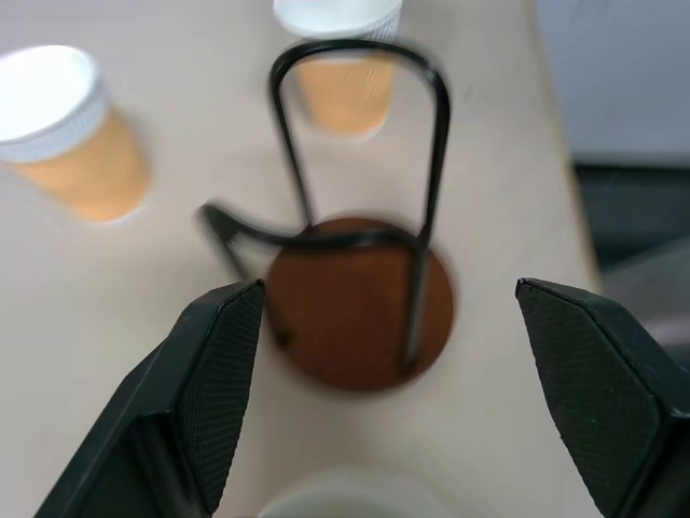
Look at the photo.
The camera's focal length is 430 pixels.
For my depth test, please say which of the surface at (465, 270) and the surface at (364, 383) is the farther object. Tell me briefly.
That would be the surface at (465, 270).
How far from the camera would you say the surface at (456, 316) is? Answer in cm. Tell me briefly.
I'd estimate 22.8 cm.
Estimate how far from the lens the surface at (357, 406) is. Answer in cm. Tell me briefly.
Looks like 21.0 cm.
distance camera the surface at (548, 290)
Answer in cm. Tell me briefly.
Roughly 9.1 cm from the viewpoint.
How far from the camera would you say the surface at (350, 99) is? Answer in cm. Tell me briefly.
26.3 cm, roughly.
